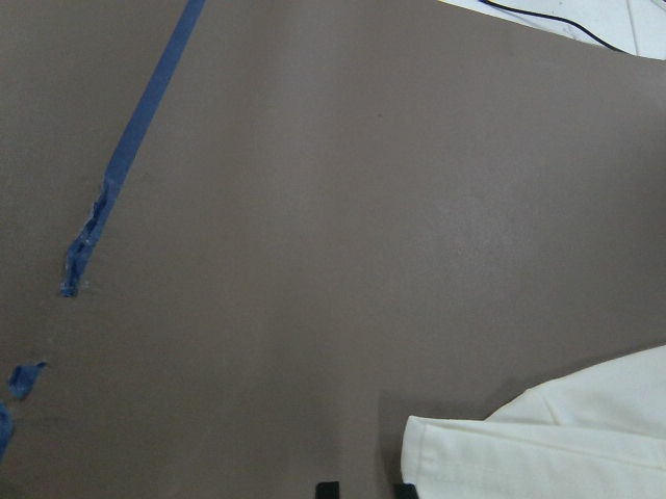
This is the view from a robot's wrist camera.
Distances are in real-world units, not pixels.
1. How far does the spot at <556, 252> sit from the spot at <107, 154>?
23.3 centimetres.
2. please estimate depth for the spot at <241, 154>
24.7 centimetres.
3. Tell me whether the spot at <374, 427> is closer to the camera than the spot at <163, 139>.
Yep.
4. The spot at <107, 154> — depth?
23.3 centimetres.
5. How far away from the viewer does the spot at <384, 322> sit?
22.1 centimetres.
